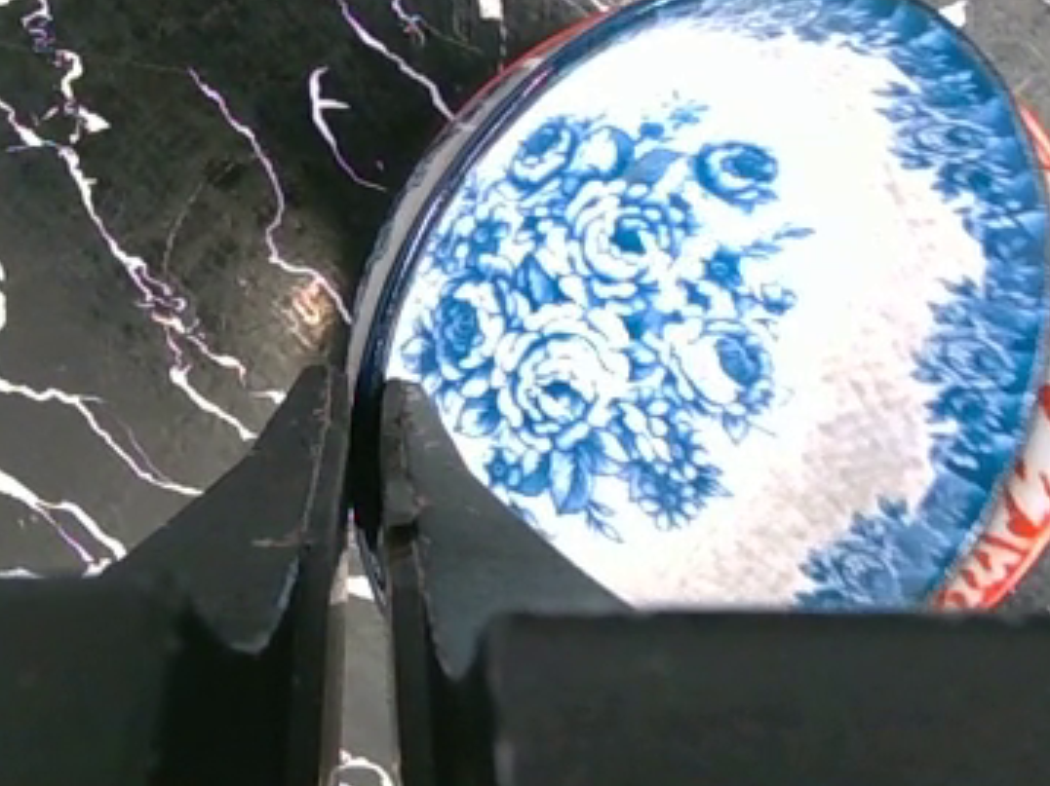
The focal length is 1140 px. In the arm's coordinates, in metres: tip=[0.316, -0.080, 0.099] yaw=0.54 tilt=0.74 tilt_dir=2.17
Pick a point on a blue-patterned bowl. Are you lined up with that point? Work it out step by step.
Blue-patterned bowl: at (712, 281)
Going straight down, the gripper lands at: (372, 397)
Offset right in the picture ≈ 0.055 m
Offset up in the picture ≈ 0.009 m
Picture right, in the arm's axes = (cos(yaw), sin(yaw)) = (cos(0.54), sin(0.54)) = (0.858, 0.514)
Picture up, in the arm's axes = (-sin(yaw), cos(yaw)) = (-0.514, 0.858)
Move = offset right * picture right + offset up * picture up = 0.055 * (0.858, 0.514) + 0.009 * (-0.514, 0.858) = (0.043, 0.036) m
Goal = tip + move = (0.316, -0.080) + (0.043, 0.036) = (0.359, -0.044) m
Distance to move = sqrt(0.043^2 + 0.036^2) = 0.056 m
Lined up (within 0.02 m)? 0.056 >= 0.02, so no
